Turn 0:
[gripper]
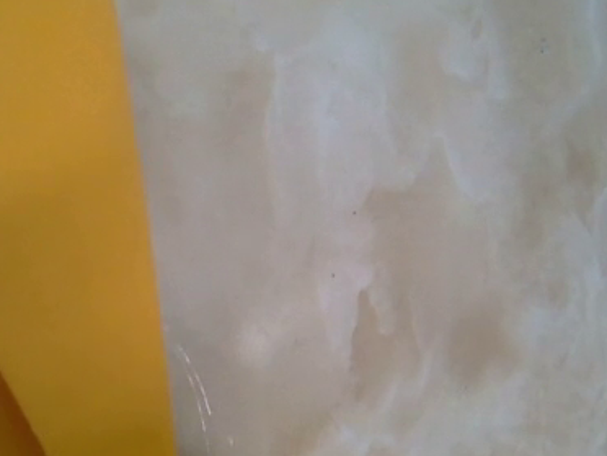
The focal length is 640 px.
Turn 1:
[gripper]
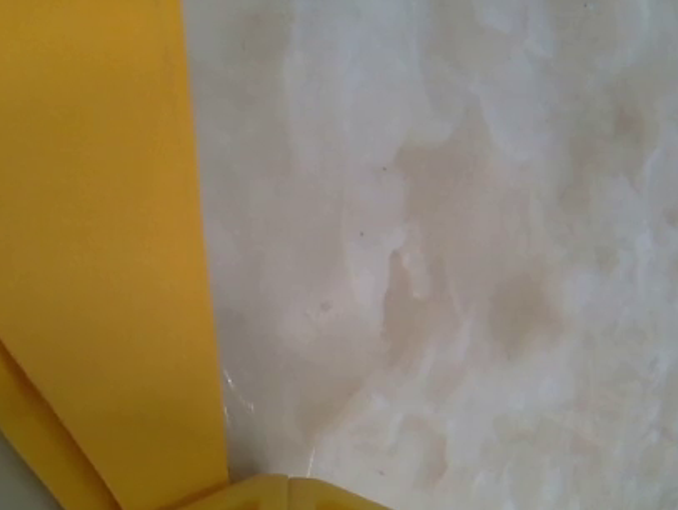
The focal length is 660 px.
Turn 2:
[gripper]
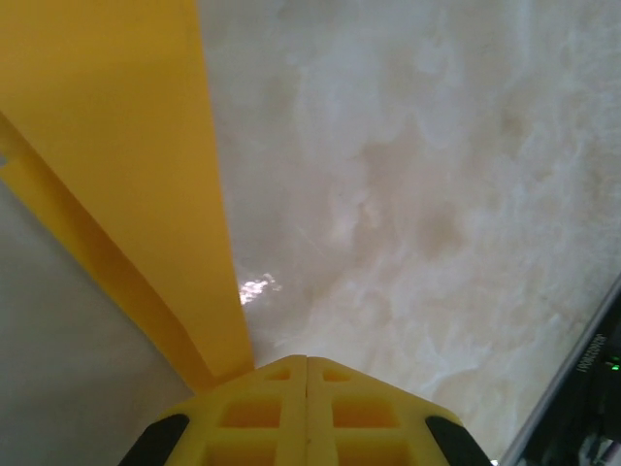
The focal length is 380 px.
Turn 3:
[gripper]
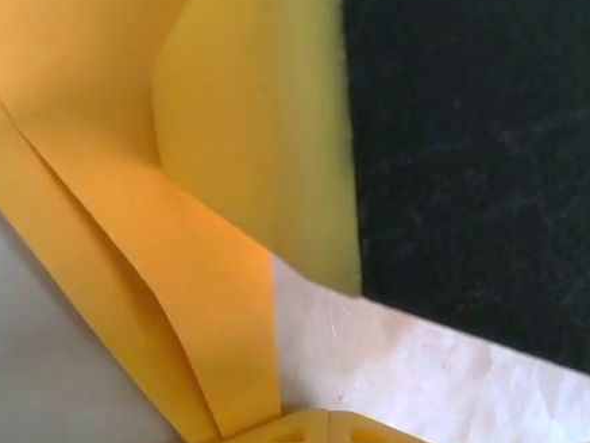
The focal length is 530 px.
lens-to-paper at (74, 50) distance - 6.6 centimetres.
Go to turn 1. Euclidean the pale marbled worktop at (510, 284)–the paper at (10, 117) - 10.5 centimetres.
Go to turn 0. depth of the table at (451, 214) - 13.8 centimetres.
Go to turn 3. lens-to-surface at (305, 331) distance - 9.1 centimetres.
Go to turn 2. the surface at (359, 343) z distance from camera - 12.8 centimetres.
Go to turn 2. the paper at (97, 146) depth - 6.9 centimetres.
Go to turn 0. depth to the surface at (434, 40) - 13.3 centimetres.
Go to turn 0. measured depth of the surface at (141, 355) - 6.9 centimetres.
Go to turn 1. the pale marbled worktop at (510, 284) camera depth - 14.0 centimetres.
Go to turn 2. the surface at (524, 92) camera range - 17.5 centimetres.
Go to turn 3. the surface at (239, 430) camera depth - 8.2 centimetres.
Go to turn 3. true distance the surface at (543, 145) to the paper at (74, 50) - 5.7 centimetres.
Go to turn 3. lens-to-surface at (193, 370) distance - 7.7 centimetres.
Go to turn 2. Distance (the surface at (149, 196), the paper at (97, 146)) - 1.3 centimetres.
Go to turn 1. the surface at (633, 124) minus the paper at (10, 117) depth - 12.0 centimetres.
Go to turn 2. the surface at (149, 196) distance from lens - 7.6 centimetres.
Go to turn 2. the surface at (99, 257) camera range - 7.4 centimetres.
